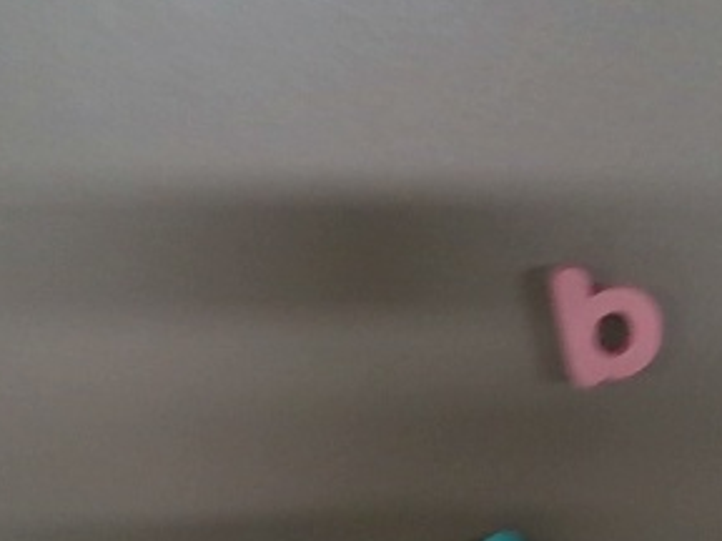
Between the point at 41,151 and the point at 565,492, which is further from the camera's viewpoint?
the point at 565,492

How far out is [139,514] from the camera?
0.259 m

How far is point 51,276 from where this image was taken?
0.805 ft

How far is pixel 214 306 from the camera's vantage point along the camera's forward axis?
25.0 centimetres

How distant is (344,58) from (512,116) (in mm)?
44

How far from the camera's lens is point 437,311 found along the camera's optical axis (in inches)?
10.00

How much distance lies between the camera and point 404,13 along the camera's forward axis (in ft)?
0.785

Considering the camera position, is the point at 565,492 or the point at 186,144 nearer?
the point at 186,144

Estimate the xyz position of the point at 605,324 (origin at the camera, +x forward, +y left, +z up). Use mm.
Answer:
(257, -65, -15)

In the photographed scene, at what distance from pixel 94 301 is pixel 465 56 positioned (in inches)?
4.35

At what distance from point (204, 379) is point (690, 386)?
0.432 feet

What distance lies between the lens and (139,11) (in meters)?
0.235

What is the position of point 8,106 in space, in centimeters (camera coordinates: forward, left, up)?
(23.7, 8.4, 3.8)

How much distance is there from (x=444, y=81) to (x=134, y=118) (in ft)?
0.248

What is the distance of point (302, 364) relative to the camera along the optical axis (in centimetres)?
25.4

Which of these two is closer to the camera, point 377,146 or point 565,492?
point 377,146

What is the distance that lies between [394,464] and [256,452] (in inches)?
1.48

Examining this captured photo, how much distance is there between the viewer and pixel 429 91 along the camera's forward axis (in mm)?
243

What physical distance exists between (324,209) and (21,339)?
8.4 centimetres

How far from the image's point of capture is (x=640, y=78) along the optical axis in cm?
24.6

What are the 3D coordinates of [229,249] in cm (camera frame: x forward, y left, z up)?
(24.7, 3.3, 0.5)
